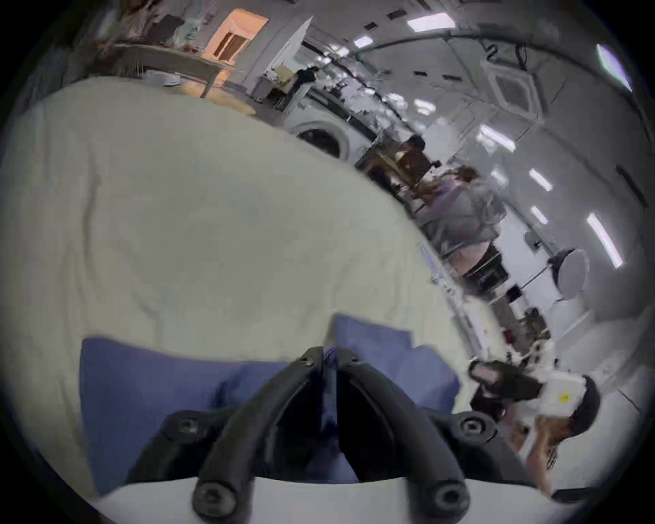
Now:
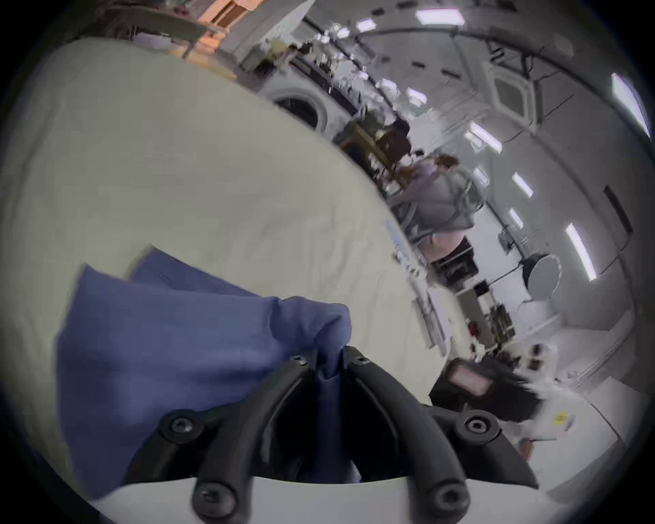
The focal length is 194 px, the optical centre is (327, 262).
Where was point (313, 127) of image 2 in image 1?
[336, 156]
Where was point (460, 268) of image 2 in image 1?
[490, 275]
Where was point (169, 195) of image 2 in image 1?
[264, 260]
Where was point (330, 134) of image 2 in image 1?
[353, 160]
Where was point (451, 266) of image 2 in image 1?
[482, 274]
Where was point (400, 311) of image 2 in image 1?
[442, 330]
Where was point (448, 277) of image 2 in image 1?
[479, 285]
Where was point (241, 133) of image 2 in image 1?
[292, 184]
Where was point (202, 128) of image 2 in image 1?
[261, 184]
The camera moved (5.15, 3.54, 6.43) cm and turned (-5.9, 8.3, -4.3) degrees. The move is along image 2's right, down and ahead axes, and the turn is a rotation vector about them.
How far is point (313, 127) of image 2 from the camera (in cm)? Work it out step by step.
Same point in image 1: (336, 156)
Lens distortion: too large to triangulate
Depth by eye ≈ 109.7 cm
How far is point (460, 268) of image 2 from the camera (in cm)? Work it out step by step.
Same point in image 1: (490, 275)
Lens distortion: too large to triangulate
Depth by eye ≈ 564.0 cm
